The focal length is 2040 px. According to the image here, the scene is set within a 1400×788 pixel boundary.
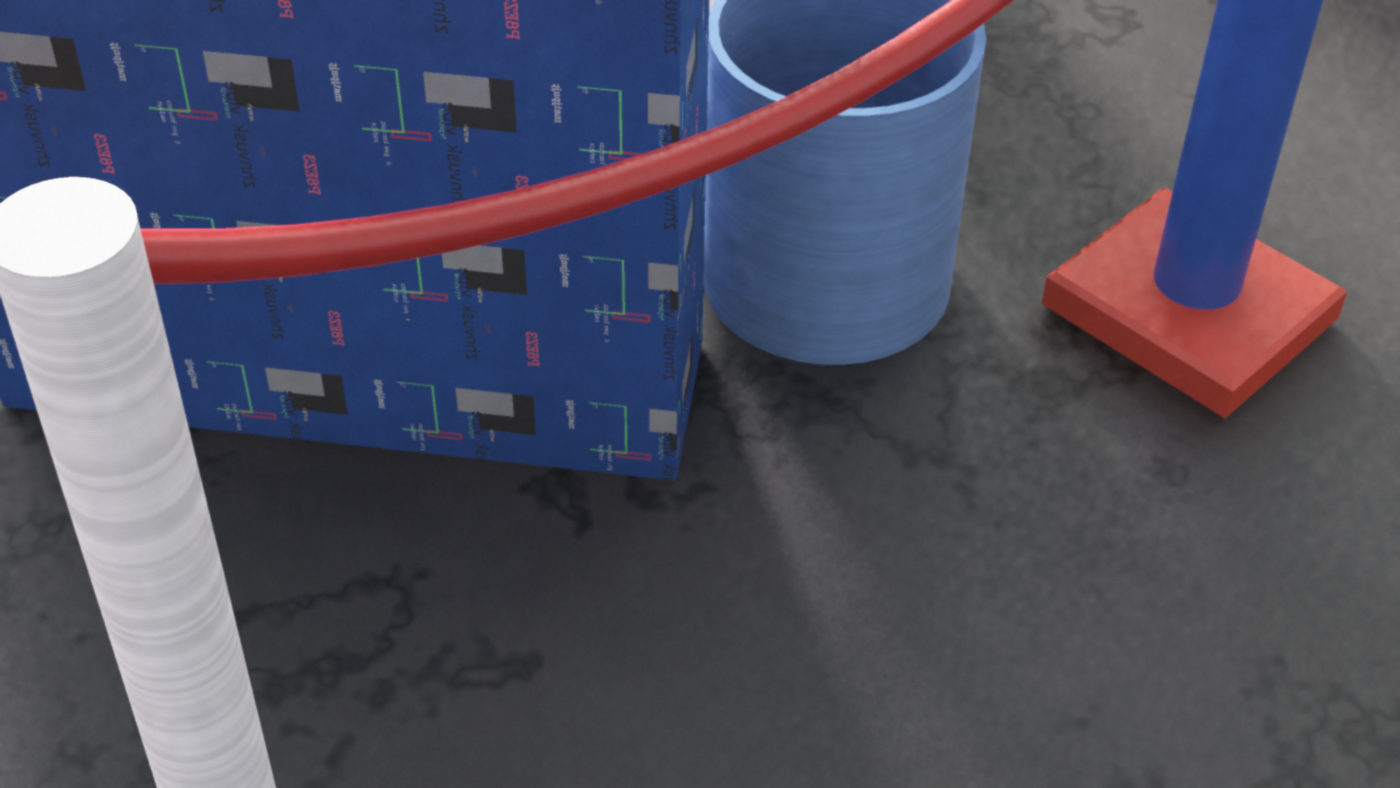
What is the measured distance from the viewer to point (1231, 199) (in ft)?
1.868

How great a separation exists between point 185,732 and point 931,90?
336 mm

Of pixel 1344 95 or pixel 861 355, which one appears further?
pixel 1344 95

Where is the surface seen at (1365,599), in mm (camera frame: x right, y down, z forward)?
(177, 55, 545)

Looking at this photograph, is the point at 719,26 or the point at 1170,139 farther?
the point at 1170,139

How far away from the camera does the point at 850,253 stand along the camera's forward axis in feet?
1.874

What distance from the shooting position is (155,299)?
0.288m

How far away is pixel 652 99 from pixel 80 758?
0.704 feet

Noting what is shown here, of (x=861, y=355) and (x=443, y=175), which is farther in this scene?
(x=861, y=355)

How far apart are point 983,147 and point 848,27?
0.293 feet

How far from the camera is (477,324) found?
0.535 meters

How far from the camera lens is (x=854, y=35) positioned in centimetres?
60.7

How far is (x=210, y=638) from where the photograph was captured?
0.332 m

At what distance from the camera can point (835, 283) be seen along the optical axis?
580 mm

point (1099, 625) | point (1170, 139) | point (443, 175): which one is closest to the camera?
point (443, 175)

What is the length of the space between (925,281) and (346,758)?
0.215 metres

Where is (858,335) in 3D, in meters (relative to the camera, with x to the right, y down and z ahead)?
(0.046, -0.017, 0.595)

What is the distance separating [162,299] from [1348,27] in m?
0.427

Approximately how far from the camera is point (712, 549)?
0.553 m

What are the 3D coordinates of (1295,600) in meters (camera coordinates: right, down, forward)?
(0.159, 0.055, 0.544)

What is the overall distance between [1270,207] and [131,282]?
461 millimetres

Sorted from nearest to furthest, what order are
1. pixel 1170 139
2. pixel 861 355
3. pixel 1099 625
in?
pixel 1099 625 < pixel 861 355 < pixel 1170 139

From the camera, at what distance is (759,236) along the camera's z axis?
577 mm
